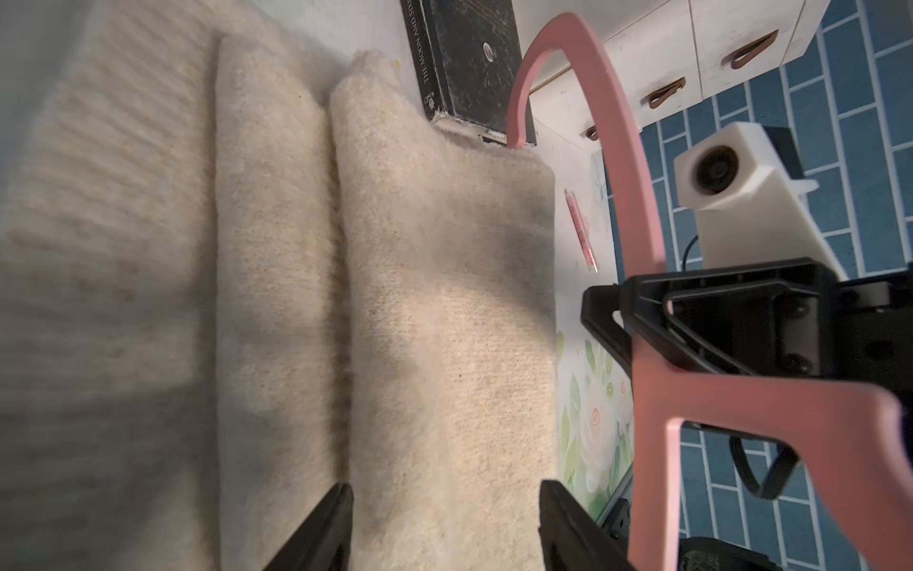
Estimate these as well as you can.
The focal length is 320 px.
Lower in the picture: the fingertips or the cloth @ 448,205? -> The fingertips
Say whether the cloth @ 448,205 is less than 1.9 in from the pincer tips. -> No
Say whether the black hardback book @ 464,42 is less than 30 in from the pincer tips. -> Yes
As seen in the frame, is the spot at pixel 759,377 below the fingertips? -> No
